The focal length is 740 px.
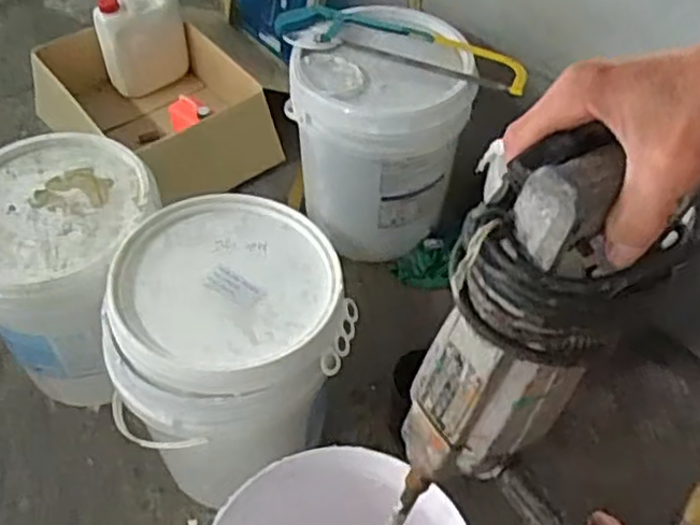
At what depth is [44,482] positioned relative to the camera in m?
1.240

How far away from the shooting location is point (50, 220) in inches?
43.81

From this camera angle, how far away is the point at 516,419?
0.444 metres

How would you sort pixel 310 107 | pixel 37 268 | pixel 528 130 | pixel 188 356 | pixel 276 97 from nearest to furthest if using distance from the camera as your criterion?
pixel 528 130 → pixel 188 356 → pixel 37 268 → pixel 310 107 → pixel 276 97

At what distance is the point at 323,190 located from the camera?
138.4 cm

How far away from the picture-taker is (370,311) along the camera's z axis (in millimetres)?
1317

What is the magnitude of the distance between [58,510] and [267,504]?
16.60 inches

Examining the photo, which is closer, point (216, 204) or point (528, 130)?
point (528, 130)

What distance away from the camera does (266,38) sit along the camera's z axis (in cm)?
188.6

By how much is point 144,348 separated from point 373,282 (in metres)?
0.553

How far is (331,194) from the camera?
4.535 ft

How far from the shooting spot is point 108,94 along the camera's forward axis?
5.867 feet

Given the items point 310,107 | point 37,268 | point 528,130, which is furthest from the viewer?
point 310,107

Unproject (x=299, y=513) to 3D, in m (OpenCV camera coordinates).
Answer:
(-0.066, 0.319, 1.005)

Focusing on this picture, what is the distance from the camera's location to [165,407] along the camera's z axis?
933mm

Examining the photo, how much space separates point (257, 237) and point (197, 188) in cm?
60.7

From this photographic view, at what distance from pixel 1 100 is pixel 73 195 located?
30.48 inches

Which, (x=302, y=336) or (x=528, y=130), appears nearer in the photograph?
(x=528, y=130)

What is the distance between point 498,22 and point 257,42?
2.741ft

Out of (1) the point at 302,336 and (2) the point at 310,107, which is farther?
(2) the point at 310,107

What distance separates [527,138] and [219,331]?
64.5 centimetres

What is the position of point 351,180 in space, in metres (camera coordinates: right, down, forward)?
(0.002, -0.153, 1.338)

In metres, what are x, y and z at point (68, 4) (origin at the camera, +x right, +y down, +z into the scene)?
(-0.760, -0.696, 1.921)
